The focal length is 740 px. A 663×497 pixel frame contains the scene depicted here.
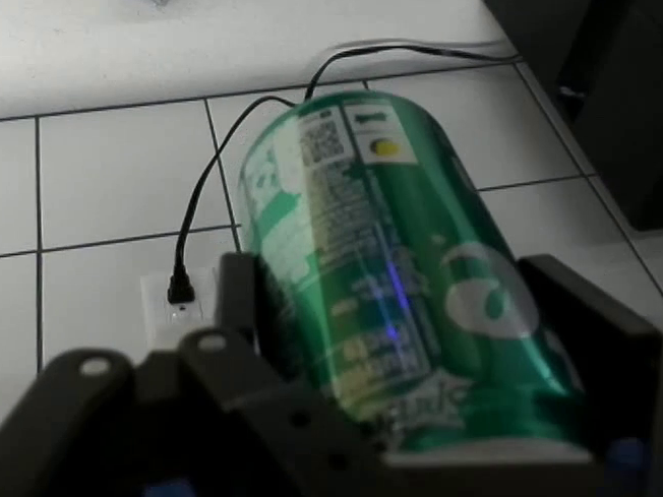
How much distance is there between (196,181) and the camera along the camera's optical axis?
81.3cm

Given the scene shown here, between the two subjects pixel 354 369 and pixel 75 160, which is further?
pixel 75 160

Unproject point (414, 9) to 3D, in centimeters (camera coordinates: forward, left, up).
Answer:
(87.3, -9.6, 28.1)

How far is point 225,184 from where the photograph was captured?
0.809 m

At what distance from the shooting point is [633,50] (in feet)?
2.099

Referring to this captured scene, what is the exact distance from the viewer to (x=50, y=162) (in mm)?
806

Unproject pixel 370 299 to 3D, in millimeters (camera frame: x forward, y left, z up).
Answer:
(135, -7, -9)

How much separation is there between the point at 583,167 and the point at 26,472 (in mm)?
869

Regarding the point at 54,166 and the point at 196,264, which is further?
the point at 54,166

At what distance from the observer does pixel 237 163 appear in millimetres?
830

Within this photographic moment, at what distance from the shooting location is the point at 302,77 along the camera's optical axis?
911 millimetres

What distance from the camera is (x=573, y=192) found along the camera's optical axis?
0.860 meters

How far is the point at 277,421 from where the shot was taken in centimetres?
9.4

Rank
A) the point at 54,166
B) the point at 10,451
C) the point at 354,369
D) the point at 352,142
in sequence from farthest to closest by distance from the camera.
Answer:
the point at 54,166, the point at 352,142, the point at 354,369, the point at 10,451

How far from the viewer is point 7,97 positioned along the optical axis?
0.813 metres

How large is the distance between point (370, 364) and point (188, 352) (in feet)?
0.102

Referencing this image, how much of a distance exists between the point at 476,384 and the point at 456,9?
2.740ft

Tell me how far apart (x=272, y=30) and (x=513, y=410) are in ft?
2.550

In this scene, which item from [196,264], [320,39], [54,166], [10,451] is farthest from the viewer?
[320,39]

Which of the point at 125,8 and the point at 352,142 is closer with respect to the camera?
the point at 352,142

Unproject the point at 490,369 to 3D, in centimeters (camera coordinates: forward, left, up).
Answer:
(12.5, -2.5, -2.0)

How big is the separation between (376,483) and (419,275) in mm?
58

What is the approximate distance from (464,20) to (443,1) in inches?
1.78
